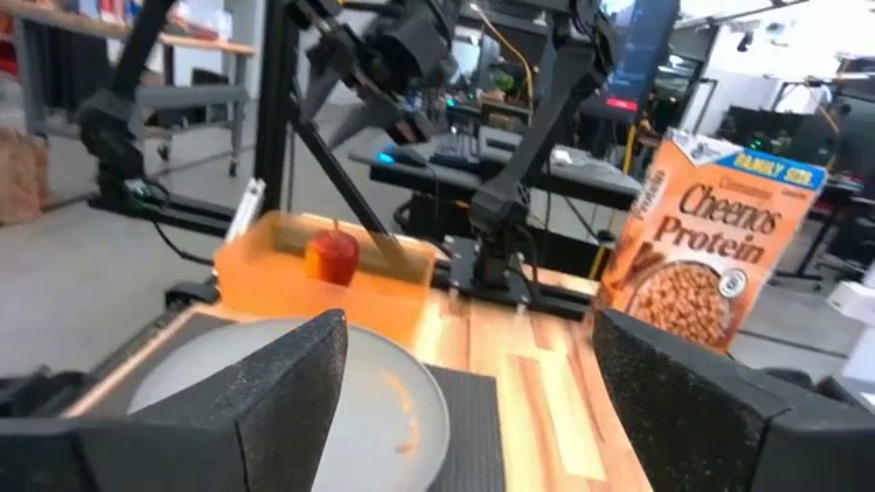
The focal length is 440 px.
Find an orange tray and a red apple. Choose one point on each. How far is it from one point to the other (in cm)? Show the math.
Orange tray: at (265, 286), depth: about 52.1 cm
Red apple: at (332, 246), depth: about 57.0 cm
Difference in the image plane: about 8.3 cm
Depth difference = 57.0 - 52.1 = 4.9 cm
Total distance = sqrt(difference in the image plane^2 + depth difference^2) = sqrt(8.3^2 + 4.9^2) = 9.6 cm
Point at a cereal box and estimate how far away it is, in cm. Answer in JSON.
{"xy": [728, 197], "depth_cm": 55.1}
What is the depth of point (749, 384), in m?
0.067
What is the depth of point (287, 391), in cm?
7.2
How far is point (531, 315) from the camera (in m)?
0.685
